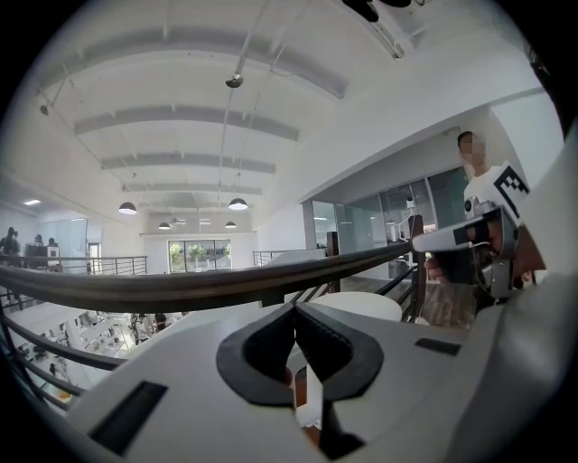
Q: distance between pixel (209, 172) and pixel (212, 173)? [m] 0.10
Can you see whether pixel (211, 242) or pixel (212, 173) is farther from the camera? pixel (211, 242)
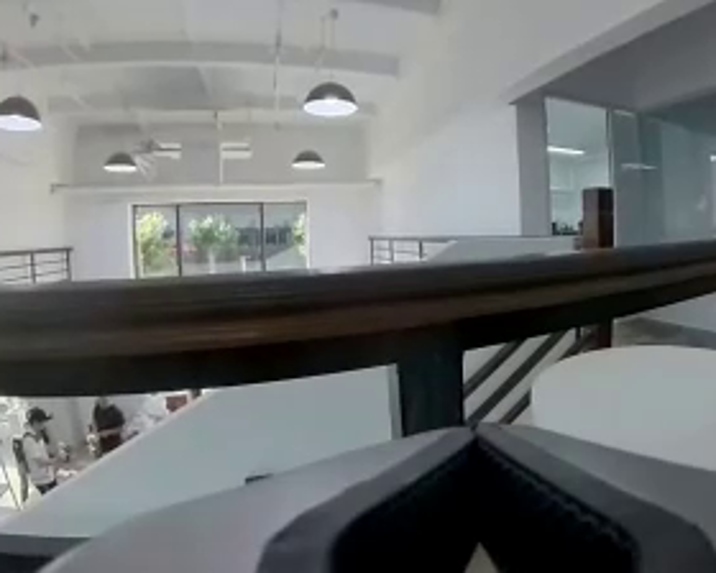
Q: distance between pixel (627, 42) and pixel (714, 338)? [m] 3.02
Can you see whether pixel (216, 164) or pixel (576, 152) is farther from the camera? pixel (216, 164)
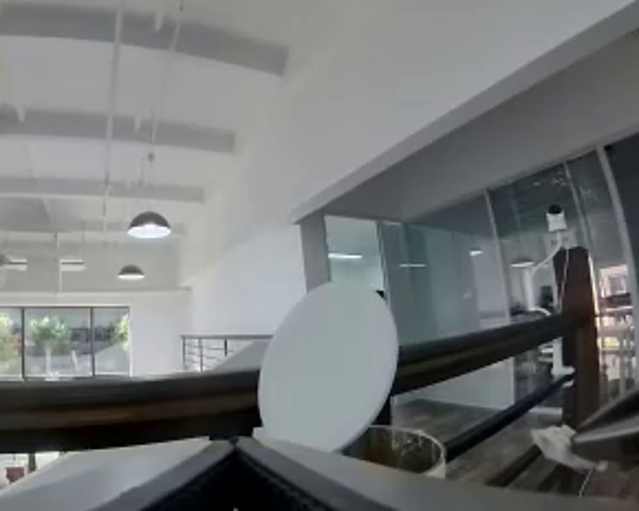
Q: distance between pixel (289, 221) and pixel (269, 197)? [m] 0.45
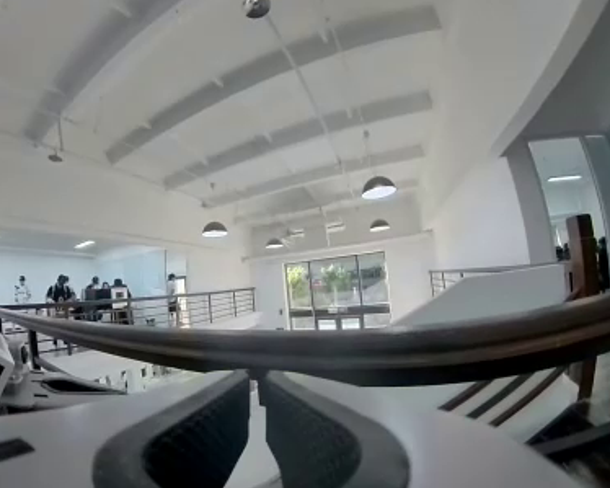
Q: distance between pixel (225, 62) and pixel (129, 108)? [m] 1.70
